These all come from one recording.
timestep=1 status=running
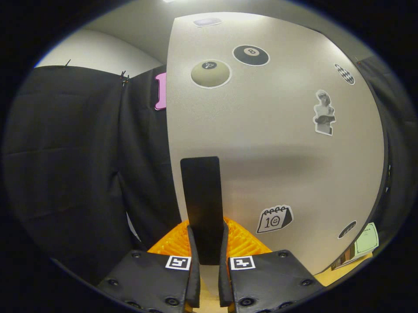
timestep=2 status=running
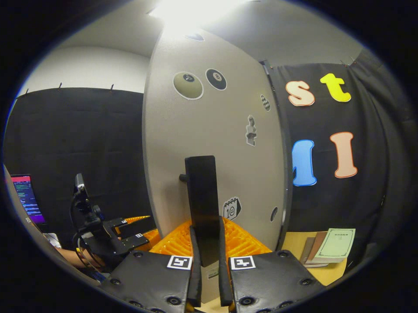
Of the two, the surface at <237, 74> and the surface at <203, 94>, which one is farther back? Farther: the surface at <237, 74>
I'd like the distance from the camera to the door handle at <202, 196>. Depth: 11.3 cm.
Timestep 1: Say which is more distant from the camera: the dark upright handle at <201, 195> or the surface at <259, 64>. The surface at <259, 64> is further.
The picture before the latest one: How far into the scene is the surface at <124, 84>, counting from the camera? 89.7 cm or so.
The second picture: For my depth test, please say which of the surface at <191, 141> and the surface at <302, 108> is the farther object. I think the surface at <302, 108>.
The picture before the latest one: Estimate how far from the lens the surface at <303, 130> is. The surface at <303, 130> sits about 13.2 cm away.
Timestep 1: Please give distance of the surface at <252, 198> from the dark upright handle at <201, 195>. 6.8 cm or so.
